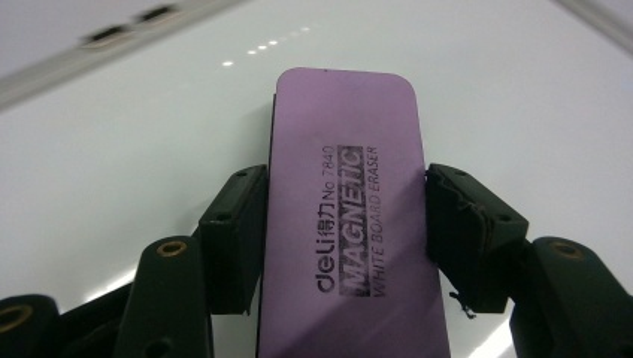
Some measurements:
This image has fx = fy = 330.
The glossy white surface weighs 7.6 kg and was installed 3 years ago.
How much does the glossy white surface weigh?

7.6 kg

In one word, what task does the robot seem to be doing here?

Erasing

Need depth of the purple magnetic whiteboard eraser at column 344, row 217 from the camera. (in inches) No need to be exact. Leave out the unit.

3

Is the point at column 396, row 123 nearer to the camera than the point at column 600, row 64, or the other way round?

point at column 396, row 123

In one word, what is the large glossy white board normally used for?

Writing

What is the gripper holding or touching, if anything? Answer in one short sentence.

The gripper is holding a purple magnetic whiteboard eraser.

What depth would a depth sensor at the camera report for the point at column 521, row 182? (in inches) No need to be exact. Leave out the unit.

5

